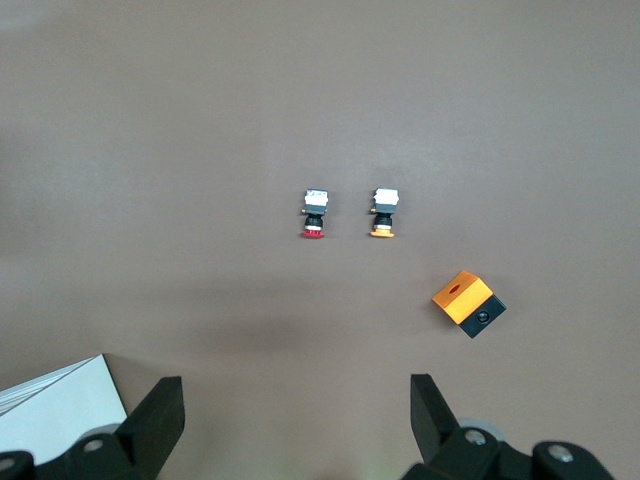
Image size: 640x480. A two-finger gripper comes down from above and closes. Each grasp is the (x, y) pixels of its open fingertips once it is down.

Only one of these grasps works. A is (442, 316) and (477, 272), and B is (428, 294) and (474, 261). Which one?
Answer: A

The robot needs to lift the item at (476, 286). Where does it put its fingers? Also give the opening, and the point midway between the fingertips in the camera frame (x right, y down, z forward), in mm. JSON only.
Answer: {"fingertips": [[447, 323], [489, 284]], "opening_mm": 90, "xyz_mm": [232, 100, 613]}

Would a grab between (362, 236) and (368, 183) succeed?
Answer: No

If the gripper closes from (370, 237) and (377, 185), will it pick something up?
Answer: Yes

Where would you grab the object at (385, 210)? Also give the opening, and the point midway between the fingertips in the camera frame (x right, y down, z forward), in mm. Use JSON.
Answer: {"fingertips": [[368, 211], [398, 213]], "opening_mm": 51, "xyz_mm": [101, -48, 642]}

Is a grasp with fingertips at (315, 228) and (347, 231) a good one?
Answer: No

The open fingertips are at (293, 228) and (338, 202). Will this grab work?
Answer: Yes

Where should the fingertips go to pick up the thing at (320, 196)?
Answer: [[299, 212], [331, 214]]

